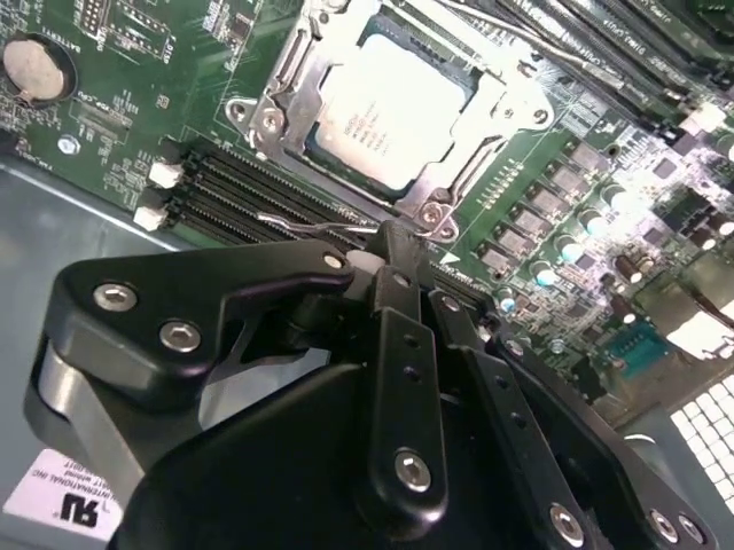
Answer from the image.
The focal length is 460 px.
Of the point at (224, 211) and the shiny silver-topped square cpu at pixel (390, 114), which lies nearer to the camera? The shiny silver-topped square cpu at pixel (390, 114)
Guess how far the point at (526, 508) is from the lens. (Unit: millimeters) 66 mm
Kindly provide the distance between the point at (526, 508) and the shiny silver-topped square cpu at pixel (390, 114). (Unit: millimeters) 130 mm
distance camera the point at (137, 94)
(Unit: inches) 6.5 in
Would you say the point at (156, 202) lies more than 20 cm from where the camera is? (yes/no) No
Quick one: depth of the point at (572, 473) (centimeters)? 9.5 cm
